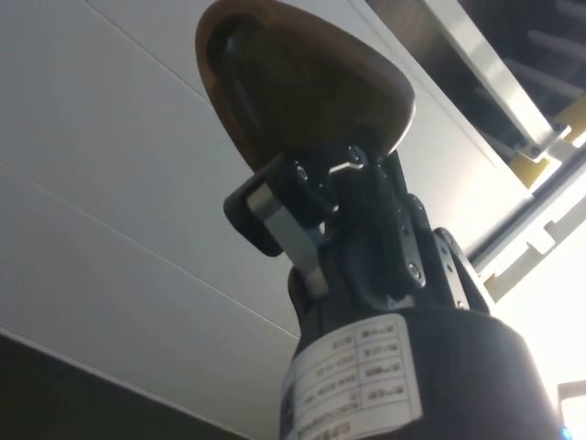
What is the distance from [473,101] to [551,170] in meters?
0.86

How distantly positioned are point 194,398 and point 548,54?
2.84 m

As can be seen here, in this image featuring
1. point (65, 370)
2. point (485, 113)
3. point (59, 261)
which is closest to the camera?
point (59, 261)

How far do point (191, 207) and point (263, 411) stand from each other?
0.99 meters

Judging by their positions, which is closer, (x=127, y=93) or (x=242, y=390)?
(x=127, y=93)

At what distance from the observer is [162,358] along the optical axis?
1875 mm

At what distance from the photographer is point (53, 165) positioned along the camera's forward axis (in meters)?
1.40

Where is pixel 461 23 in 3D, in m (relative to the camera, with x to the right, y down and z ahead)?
(0.639, -0.793, 2.160)

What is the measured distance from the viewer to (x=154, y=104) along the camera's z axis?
54.63 inches

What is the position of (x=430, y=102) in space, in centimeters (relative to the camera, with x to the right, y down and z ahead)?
(40.0, -37.5, 164.5)

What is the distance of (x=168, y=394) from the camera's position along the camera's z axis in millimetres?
1978

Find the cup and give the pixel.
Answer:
[303,82]

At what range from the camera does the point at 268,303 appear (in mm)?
1874

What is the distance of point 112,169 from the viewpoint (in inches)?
57.10

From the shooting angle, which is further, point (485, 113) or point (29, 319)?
point (485, 113)

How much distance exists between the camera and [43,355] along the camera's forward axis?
172.5cm

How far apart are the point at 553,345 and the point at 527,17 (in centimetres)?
222.3

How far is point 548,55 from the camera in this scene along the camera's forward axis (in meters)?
3.37
